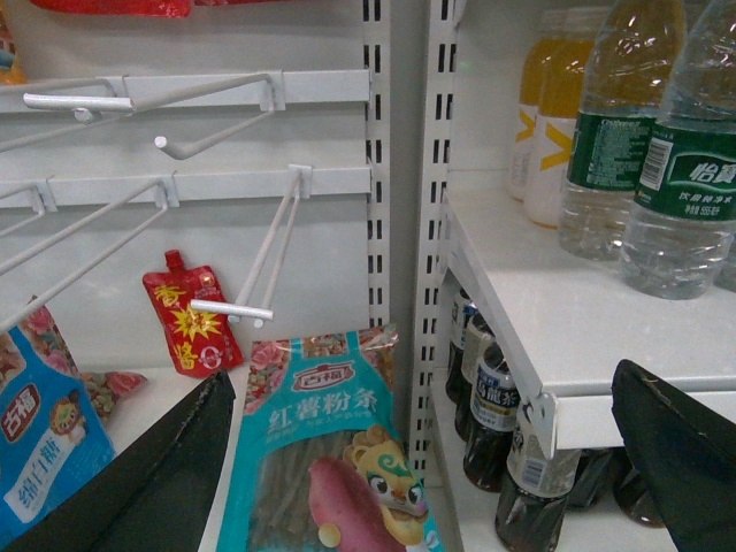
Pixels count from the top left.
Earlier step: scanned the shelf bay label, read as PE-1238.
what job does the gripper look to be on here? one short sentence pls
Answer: It seems to be picking or restocking packaged goods on store shelves.
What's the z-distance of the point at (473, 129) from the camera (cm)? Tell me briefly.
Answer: 52.2 centimetres or so.
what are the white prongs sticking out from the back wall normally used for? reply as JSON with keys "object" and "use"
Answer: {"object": "white prongs", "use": "hanging packaged goods for display"}
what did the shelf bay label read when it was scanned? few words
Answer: It read PE-1238.
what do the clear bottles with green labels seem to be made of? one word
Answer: Plastic
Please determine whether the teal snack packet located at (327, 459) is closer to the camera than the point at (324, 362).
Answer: Yep.
